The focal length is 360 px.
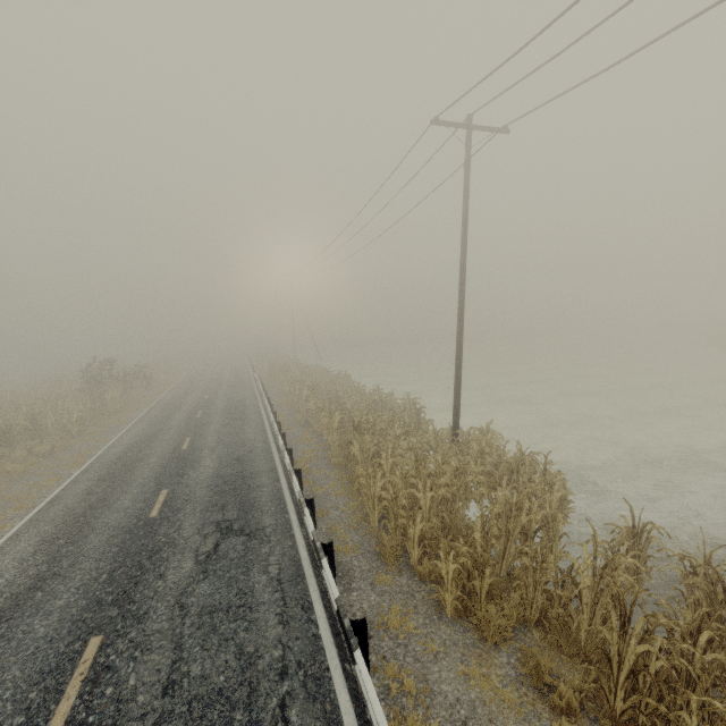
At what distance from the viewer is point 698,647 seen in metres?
4.55

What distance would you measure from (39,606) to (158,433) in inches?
472

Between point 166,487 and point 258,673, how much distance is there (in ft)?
26.5

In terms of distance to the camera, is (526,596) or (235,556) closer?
(526,596)

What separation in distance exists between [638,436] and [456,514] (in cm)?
1225

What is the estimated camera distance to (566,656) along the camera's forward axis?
564 centimetres

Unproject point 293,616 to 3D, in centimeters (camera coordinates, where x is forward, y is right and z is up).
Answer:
(642, -123, -449)

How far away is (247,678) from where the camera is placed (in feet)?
17.3

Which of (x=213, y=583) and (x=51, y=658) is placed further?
(x=213, y=583)

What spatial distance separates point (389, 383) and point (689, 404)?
2061 cm

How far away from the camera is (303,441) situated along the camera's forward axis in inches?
634

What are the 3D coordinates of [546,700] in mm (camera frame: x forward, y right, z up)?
(4988, 2518, -4638)

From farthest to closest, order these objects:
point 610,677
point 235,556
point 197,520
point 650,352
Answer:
point 650,352, point 197,520, point 235,556, point 610,677

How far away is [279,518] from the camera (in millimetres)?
9688

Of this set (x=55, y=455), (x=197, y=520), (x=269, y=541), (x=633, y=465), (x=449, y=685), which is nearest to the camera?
(x=449, y=685)

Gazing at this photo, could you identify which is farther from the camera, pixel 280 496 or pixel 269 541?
pixel 280 496

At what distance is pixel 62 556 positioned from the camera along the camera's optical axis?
27.7 ft

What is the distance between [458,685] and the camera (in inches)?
207

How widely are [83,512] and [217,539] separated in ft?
16.2

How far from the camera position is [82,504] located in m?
11.1

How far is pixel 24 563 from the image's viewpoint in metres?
8.33
